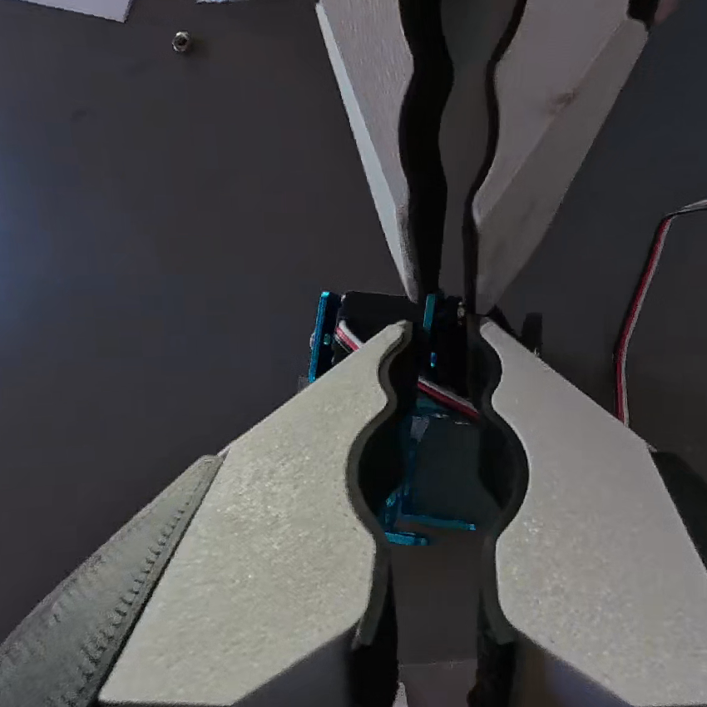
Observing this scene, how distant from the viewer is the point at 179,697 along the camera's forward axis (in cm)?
6.6

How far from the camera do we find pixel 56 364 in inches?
10.43

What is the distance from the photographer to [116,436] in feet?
0.818

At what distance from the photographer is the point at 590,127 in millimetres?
124

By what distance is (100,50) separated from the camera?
28.3 cm

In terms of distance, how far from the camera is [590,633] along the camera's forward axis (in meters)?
0.066

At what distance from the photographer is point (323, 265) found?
229 millimetres

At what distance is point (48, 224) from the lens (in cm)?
27.8

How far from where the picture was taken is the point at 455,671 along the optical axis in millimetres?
188
